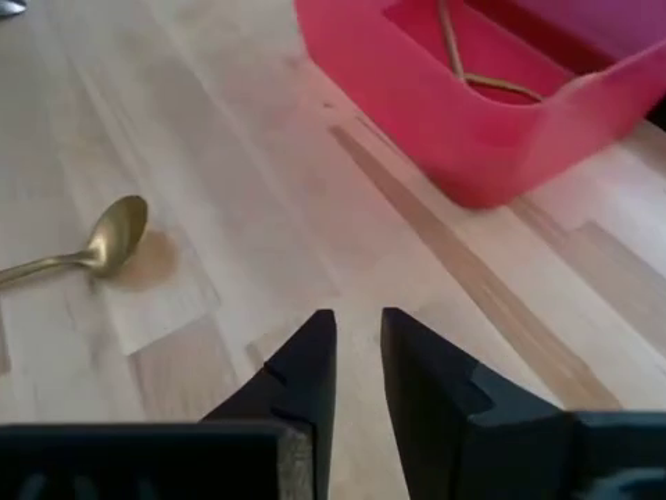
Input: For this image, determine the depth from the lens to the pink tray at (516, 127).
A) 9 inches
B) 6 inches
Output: B
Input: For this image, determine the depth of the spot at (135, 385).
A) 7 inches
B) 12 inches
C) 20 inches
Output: A
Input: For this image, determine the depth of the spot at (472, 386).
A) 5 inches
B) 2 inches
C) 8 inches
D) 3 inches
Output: D
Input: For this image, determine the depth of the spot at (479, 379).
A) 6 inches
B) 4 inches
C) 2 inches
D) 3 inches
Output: D
